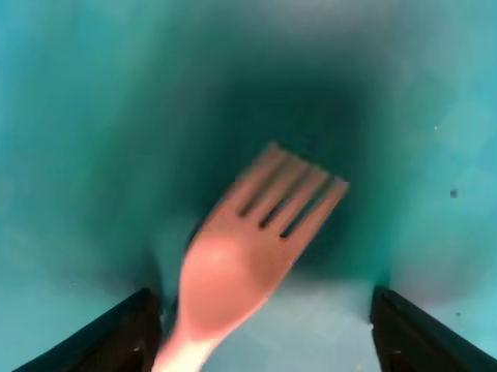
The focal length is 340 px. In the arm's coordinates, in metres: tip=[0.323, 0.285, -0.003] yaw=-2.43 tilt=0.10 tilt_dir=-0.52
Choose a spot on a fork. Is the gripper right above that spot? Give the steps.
Fork: pixel (264, 221)
Going straight down, the gripper lands at: (264, 303)
Error right in the image ≈ -0.001 m
Error up in the image ≈ 0.027 m
Image right, in the arm's axes = (cos(yaw), sin(yaw)) = (cos(-2.43), sin(-2.43)) = (-0.757, -0.653)
Image up, in the arm's axes = (-sin(yaw), cos(yaw)) = (0.653, -0.757)
Move = error right × image right + error up × image up = -0.001 × (-0.757, -0.653) + 0.027 × (0.653, -0.757) = (0.018, -0.020) m
Goal = tip + move = (0.323, 0.285) + (0.018, -0.020) = (0.341, 0.265) m
Length of the move = √(0.018² + (-0.020)²) = 0.027 m
Lined up (within 0.02 m)? 0.027 ≥ 0.02, so no
